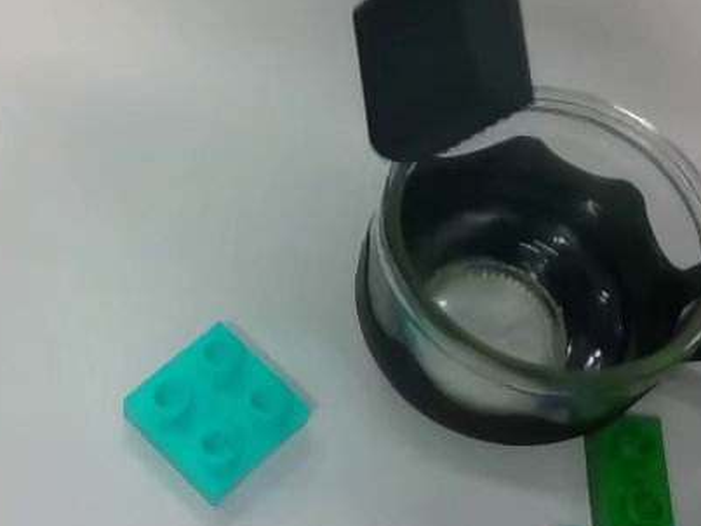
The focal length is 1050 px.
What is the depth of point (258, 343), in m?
0.257
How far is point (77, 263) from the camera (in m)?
0.262
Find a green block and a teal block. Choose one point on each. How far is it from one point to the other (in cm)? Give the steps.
Green block: at (625, 453), depth ≈ 24.5 cm
Teal block: at (214, 410), depth ≈ 23.8 cm
Difference in the image plane ≈ 9.5 cm
Depth difference = 24.5 - 23.8 = 0.7 cm
Total distance = sqrt(difference in the image plane^2 + depth difference^2) = sqrt(9.5^2 + 0.7^2) = 9.5 cm
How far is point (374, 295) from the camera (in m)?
0.232
